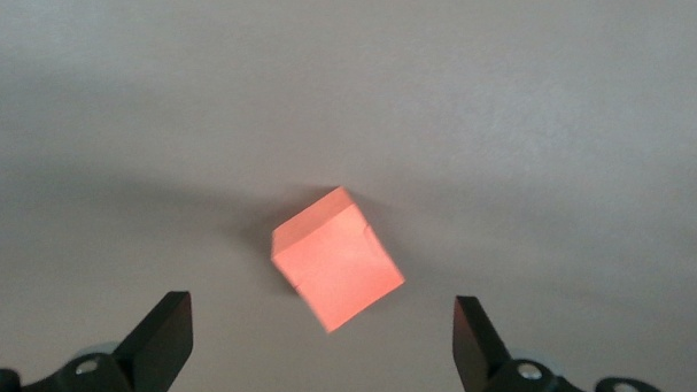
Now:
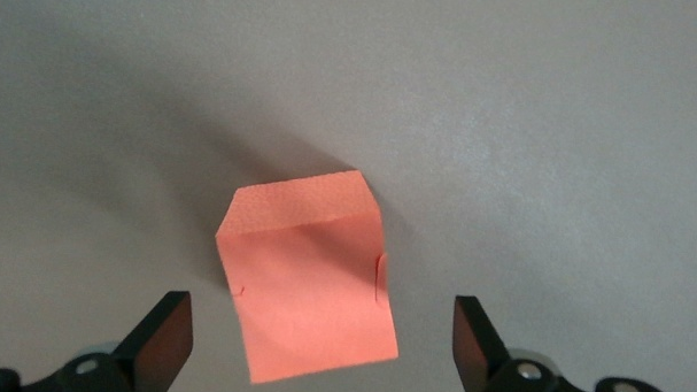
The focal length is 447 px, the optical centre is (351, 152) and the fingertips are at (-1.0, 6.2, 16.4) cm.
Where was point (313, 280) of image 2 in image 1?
[334, 259]
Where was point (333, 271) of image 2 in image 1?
[343, 249]
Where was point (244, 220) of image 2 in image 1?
[283, 244]
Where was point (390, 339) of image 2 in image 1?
[395, 274]
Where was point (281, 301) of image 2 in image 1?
[323, 279]
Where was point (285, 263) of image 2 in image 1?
[315, 257]
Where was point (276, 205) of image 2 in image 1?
[299, 227]
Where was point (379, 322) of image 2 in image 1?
[383, 267]
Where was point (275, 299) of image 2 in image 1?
[318, 280]
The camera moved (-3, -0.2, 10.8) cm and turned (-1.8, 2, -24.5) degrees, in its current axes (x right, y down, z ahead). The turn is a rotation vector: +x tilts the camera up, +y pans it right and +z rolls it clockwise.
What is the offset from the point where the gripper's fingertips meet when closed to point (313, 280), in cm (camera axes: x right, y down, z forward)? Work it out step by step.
Same point in image 1: (334, 259)
Lens distortion: small
Corrected for the turn = (334, 259) rotated by (1.8, -2, 24.5) degrees = (279, 225)
Parallax in y = 225 − 280 = -55 px
Pixels from centre = 225 − 152 = 73 px
Depth = (focal length × move down − pixels from centre × move ahead) ÷ parallax = (447 × (-0.2) − 73 × 10.8) ÷ (-55) = (-89.4 − 788.4) ÷ (-55) = -877.8 ÷ (-55) = 16.0 cm
Right of the camera = (x − centre x) × depth ÷ focal length = (313 − 351) × 16.0 ÷ 447 = -1.4 cm
Down from the camera = (y − centre y) × depth ÷ focal length = (280 − 152) × 16.0 ÷ 447 = 4.6 cm
Offset = (right, down, depth) − fingertips = (-1.4, 4.6, 16.0) − (-1.0, 6.2, 16.4) = (-0.4, -1.6, -0.4) cm
Is that point where the fingertips would close? maybe
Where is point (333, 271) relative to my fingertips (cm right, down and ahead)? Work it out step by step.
Same point in image 1: (343, 249)
Lens distortion: small
Corrected for the turn = (343, 249) rotated by (1.8, -2, 24.5) degrees = (291, 220)
Parallax in y = 220 − 271 = -51 px
Pixels from centre = 220 − 152 = 68 px
Depth = (focal length × move down − pixels from centre × move ahead) ÷ parallax = (447 × (-0.2) − 68 × 10.8) ÷ (-51) = (-89.4 − 734.4) ÷ (-51) = -823.8 ÷ (-51) = 16.2 cm
Right of the camera = (x − centre x) × depth ÷ focal length = (333 − 351) × 16.2 ÷ 447 = -0.7 cm
Down from the camera = (y − centre y) × depth ÷ focal length = (271 − 152) × 16.2 ÷ 447 = 4.3 cm
Offset = (right, down, depth) − fingertips = (-0.7, 4.3, 16.2) − (-1.0, 6.2, 16.4) = (0.3, -1.9, -0.2) cm
Is that point where the fingertips would close? no
